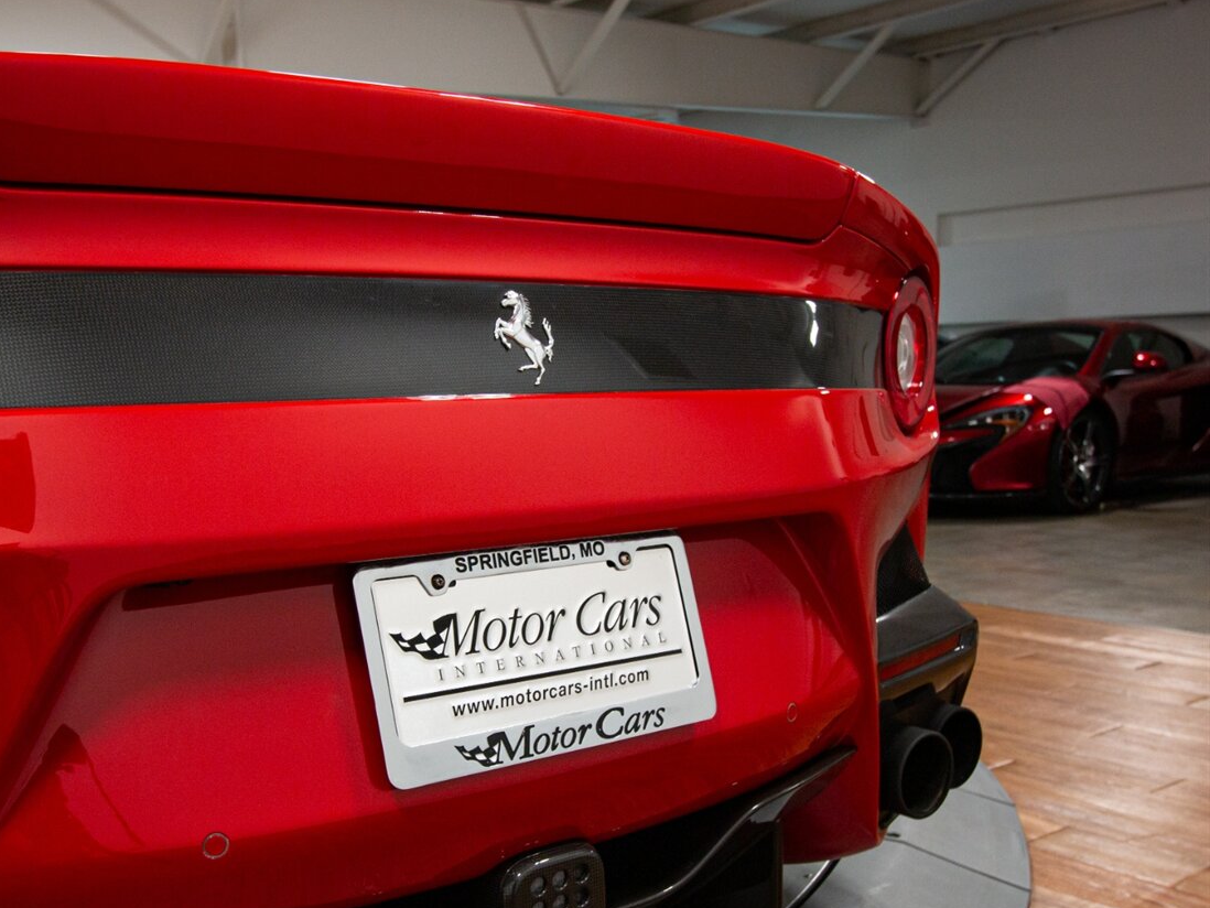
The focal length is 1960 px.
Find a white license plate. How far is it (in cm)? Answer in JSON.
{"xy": [530, 655], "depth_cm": 181.9}
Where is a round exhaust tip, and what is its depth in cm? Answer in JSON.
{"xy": [916, 771], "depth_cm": 221.4}
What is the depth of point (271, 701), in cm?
170.9
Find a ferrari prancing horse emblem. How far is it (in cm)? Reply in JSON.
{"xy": [525, 334], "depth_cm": 182.3}
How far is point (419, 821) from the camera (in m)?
1.76
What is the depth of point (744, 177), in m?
1.96
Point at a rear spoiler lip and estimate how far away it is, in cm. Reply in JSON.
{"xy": [357, 146], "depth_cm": 171.5}
